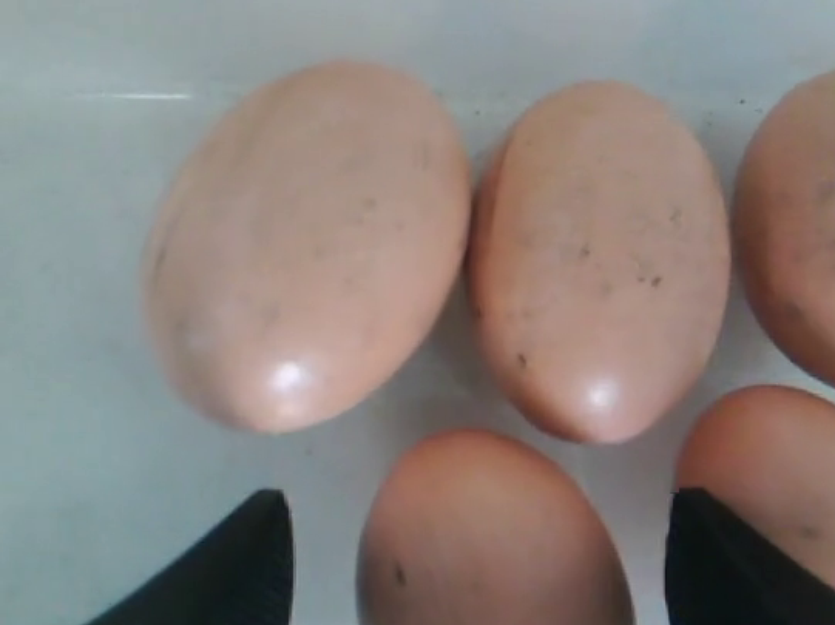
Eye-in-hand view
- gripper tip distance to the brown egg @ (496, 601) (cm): 1.8
